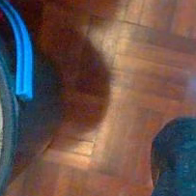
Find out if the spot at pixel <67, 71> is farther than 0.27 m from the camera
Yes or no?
Yes
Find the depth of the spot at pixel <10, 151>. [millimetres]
Approx. 405 mm
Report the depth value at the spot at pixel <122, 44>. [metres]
Approx. 0.652 m
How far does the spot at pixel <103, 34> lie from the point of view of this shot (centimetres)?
Approx. 65.6 cm
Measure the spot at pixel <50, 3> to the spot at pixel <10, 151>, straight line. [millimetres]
Approx. 333 mm
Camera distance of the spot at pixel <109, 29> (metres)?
Approx. 0.654 m
